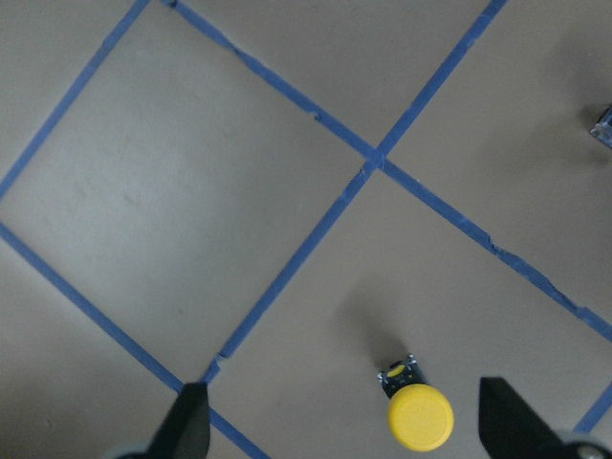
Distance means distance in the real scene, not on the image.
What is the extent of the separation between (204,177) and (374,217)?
0.142 metres

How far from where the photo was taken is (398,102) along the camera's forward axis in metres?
0.346

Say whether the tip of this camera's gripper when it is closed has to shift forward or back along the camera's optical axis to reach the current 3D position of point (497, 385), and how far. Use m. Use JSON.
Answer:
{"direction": "back", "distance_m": 0.023}

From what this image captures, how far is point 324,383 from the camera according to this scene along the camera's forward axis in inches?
13.58

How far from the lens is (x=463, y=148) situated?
0.339 meters

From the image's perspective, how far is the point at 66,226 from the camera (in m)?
0.375

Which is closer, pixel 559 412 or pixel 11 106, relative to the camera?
pixel 559 412

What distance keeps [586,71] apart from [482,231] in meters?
0.143

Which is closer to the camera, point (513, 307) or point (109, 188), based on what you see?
point (513, 307)

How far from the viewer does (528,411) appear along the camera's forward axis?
0.121 m

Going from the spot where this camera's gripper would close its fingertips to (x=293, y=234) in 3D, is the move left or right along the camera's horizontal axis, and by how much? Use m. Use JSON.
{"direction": "left", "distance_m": 0.025}

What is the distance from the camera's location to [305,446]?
0.345 metres

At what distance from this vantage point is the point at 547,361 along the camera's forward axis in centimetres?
32.6

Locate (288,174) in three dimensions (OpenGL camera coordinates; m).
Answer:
(-0.019, 0.042, -0.354)

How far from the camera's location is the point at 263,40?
361mm

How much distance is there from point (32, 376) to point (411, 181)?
355 millimetres

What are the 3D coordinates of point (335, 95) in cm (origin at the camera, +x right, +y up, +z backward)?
(1.9, 10.5, -35.2)

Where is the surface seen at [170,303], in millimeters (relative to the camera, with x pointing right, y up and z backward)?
(-115, -63, -362)

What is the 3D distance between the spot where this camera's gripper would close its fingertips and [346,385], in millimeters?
195

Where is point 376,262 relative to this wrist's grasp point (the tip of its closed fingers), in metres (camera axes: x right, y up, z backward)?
(0.040, 0.032, -0.184)

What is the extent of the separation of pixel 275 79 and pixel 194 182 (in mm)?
106

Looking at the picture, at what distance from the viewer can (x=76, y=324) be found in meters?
0.371

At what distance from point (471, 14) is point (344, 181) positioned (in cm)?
16.2

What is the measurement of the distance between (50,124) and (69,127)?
0.72 inches
